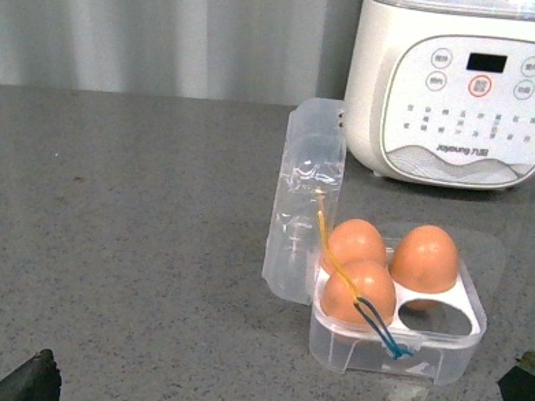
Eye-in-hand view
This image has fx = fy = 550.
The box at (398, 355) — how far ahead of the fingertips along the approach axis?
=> It's 16.0 cm.
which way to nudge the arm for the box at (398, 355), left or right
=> Right, I think.
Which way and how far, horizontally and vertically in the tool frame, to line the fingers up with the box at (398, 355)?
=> Shift 8.5 cm right and 13.1 cm down.
